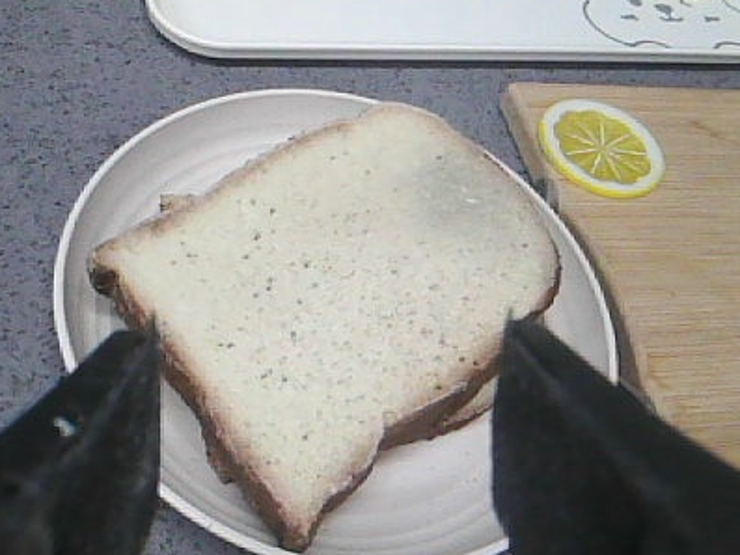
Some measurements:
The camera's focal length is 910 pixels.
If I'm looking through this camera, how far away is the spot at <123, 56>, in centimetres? 40.2 cm
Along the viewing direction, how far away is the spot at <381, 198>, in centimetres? 31.7 cm
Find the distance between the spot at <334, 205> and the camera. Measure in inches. 12.3 in
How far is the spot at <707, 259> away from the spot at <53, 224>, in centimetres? 27.3 cm
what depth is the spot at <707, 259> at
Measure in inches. 16.0 in
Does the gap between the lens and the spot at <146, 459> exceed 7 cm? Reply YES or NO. YES
